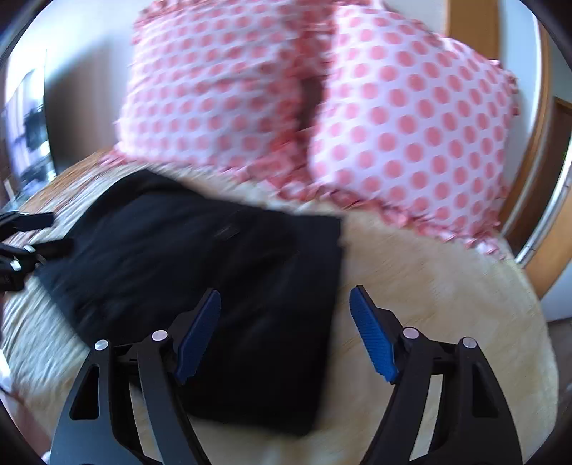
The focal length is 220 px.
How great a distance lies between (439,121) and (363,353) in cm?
32.4

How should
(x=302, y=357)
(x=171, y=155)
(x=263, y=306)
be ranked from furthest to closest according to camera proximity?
1. (x=171, y=155)
2. (x=263, y=306)
3. (x=302, y=357)

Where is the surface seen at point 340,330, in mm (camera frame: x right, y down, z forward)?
(49, 87, 179)

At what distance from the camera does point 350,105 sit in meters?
0.293

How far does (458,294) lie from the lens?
21.5cm

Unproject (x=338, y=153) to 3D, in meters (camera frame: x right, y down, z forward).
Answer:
(0.084, -0.125, 0.331)

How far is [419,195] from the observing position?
29.9cm

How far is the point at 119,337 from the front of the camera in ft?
0.378

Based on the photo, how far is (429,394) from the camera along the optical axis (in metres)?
0.124

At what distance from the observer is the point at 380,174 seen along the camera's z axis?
308mm

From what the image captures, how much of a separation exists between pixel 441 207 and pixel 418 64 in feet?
0.765

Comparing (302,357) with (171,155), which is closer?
(302,357)

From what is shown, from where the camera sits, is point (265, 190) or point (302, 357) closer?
point (302, 357)

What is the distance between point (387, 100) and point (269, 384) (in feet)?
1.172

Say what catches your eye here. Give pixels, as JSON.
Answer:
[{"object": "pants", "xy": [215, 286]}]

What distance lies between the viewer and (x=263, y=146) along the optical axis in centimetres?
35.7

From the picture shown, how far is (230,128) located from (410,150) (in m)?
0.295

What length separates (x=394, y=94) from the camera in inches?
9.73
